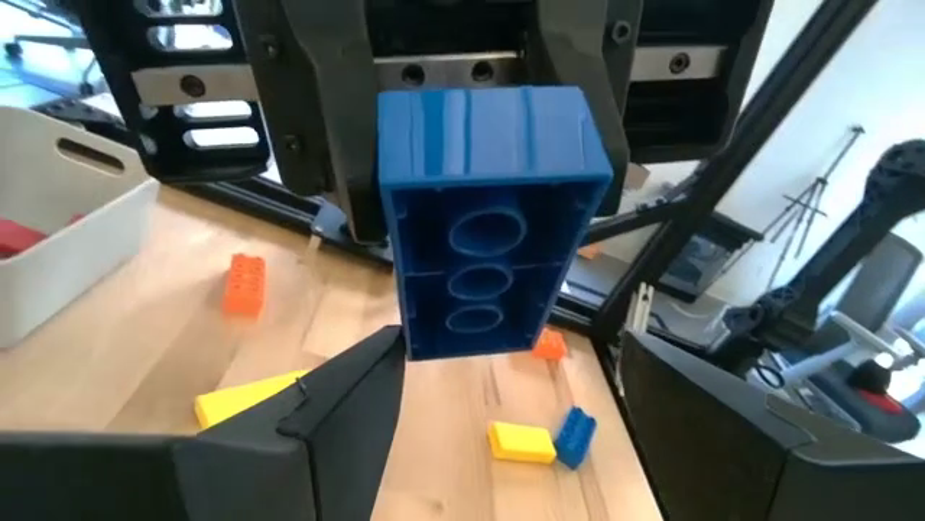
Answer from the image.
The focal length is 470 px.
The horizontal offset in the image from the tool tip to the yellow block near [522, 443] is 4 cm right.
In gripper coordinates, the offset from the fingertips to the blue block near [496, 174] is 1 cm left, 4 cm up and 3 cm back.
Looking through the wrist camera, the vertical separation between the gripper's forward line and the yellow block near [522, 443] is 25 cm down.
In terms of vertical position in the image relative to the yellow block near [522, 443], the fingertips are further up.
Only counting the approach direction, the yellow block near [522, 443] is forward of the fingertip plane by 26 cm.
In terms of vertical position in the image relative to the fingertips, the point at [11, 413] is further down.
